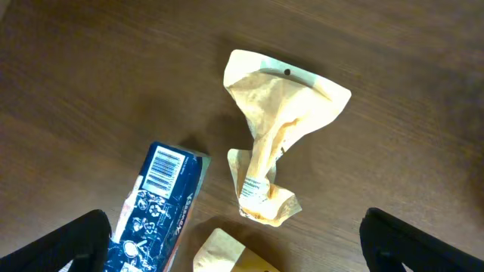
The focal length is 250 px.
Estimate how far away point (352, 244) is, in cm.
29.7
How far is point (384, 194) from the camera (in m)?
0.302
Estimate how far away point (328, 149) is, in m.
0.312
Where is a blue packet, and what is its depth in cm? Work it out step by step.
Position in the image: (159, 203)
Opposite edges: (124, 201), (184, 224)
Apparent span = √((184 − 124)² + (224 − 201)²) = 64 px
True span ≈ 6.6 cm
Depth = focal length × true span / apparent span = 250 × 6.6 / 64 = 25.8 cm
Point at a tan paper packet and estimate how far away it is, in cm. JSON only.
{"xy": [290, 101], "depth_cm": 26.9}
